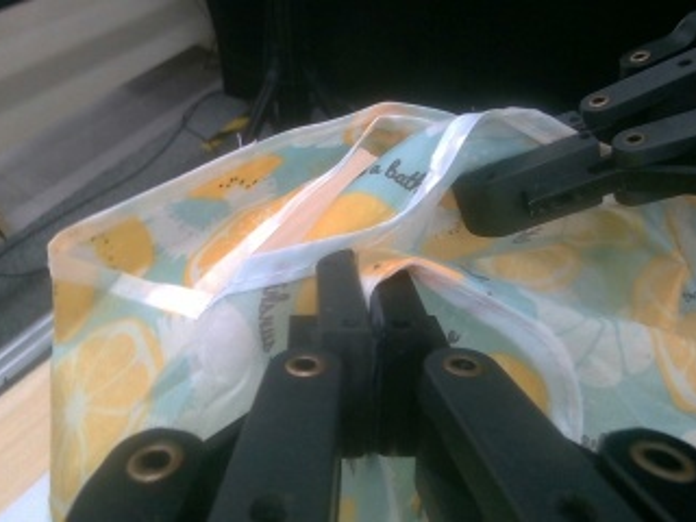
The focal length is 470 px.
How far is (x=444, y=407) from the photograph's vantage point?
65mm

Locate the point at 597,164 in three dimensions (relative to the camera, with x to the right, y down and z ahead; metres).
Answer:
(0.069, -0.027, 0.136)

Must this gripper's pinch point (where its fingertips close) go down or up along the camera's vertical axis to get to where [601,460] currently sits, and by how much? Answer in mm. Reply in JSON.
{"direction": "down", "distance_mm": 18}

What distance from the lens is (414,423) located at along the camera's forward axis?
0.080 meters

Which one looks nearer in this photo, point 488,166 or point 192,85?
point 488,166

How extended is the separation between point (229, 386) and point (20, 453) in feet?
1.224

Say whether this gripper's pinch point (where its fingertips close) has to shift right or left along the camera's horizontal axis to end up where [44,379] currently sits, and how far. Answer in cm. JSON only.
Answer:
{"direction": "left", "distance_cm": 27.9}

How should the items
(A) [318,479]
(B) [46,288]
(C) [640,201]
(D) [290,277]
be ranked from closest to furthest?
(A) [318,479] < (D) [290,277] < (C) [640,201] < (B) [46,288]

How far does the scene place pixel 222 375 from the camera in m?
0.111

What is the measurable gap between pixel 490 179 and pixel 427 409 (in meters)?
0.087

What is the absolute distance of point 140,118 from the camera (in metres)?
1.699

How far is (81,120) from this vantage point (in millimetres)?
1672

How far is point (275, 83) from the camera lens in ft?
4.306

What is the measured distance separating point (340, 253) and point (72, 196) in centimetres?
160.6

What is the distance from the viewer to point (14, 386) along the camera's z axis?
15.86 inches

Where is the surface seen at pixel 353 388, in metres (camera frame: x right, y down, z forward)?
(0.001, 0.021, 0.078)

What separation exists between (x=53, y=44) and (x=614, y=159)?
5.107 ft

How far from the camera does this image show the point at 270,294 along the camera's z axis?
11.3 centimetres

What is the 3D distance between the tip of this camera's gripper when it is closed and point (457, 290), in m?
0.026

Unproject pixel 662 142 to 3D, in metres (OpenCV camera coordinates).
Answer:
(0.080, -0.030, 0.127)

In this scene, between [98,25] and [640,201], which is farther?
[98,25]

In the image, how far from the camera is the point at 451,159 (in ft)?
0.441

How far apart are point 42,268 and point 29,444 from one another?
1.073 meters

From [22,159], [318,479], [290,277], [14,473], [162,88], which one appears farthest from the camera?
[162,88]

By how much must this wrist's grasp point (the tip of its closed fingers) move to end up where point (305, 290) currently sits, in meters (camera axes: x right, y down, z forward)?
(-0.012, 0.001, 0.002)

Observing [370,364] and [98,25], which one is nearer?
[370,364]

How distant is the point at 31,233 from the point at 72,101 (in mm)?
426
